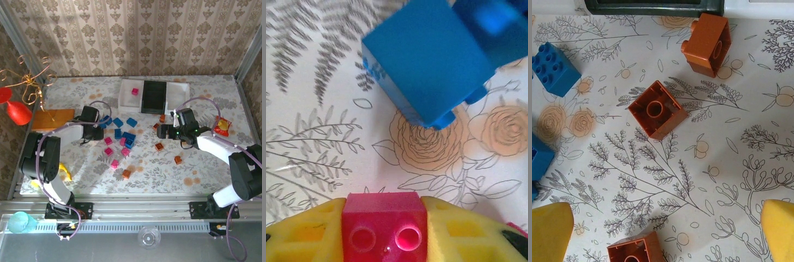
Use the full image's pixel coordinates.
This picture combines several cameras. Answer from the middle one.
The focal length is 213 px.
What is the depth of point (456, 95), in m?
0.073
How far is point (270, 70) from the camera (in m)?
0.100
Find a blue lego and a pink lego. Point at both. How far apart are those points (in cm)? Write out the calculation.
Blue lego: at (434, 60), depth ~ 7.2 cm
Pink lego: at (385, 218), depth ~ 7.5 cm
Gap in the image plane ~ 5.7 cm
Depth gap = 7.5 - 7.2 = 0.3 cm
Straight-line distance = sqrt(gap in the image plane**2 + depth gap**2) = sqrt(5.7**2 + 0.3**2) = 5.7 cm
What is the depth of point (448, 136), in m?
0.107
